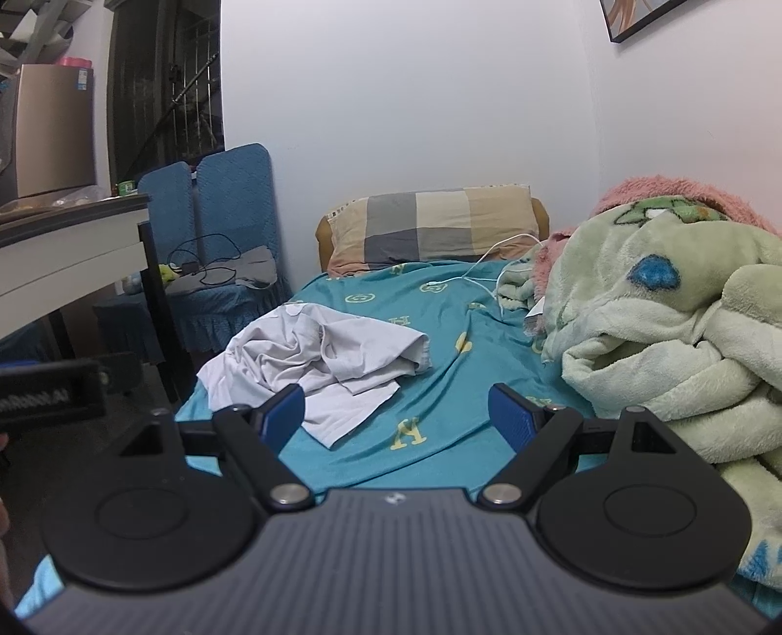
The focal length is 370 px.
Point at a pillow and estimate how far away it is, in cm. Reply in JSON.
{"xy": [376, 232], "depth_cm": 115.6}
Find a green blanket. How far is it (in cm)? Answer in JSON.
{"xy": [663, 311], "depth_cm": 28.0}
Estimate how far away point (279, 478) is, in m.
0.062
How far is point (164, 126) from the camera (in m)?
1.434
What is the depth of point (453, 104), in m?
1.235
